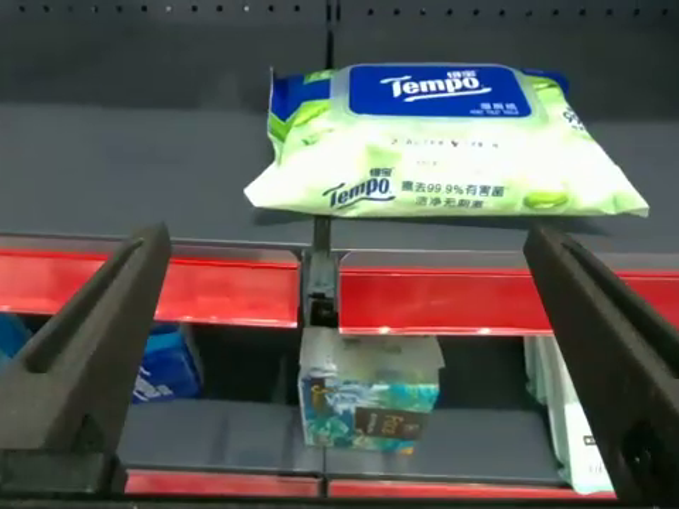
Question: Can you estimate how long the wipes pack at 446,135 is? Tell me briefly.
Answer: 0.173 meters.

Question: Say which is more distant from the camera: the wipes pack at 446,135 or the green patterned box at 371,399. Tell me briefly.
Answer: That's the green patterned box.

